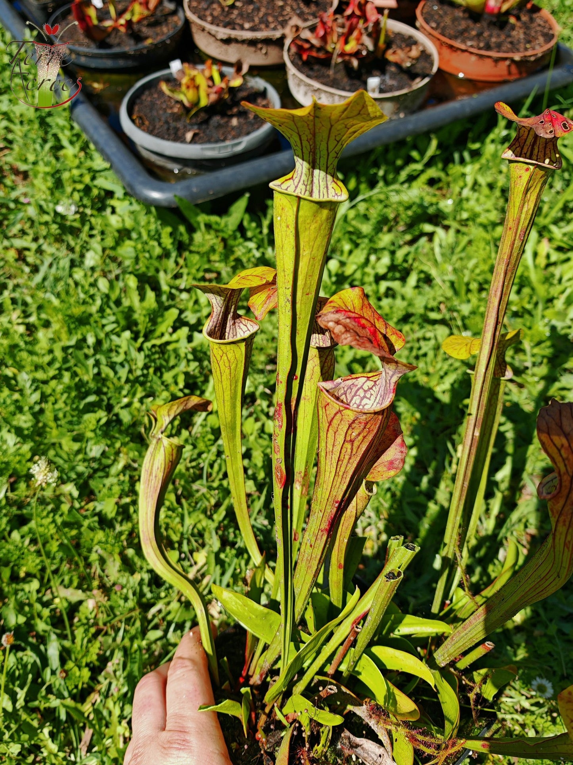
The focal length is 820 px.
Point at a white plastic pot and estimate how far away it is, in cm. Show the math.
Position in the image: (194, 149)
Endpoints: (122, 129), (273, 129)
Size in pixels = 273 - 122 = 151 px
True size ~ 16.5 cm
Distance = focal length * true size / size in pixels = 820 * 16.5 / 151 = 89.6 cm
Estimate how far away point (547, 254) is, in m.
0.87
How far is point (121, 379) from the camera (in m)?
0.73
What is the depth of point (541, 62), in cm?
106.0
